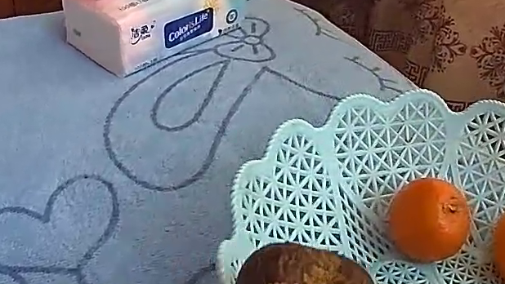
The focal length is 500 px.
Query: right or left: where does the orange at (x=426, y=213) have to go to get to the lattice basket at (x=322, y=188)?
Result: left
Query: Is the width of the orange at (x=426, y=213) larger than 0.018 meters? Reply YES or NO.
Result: YES
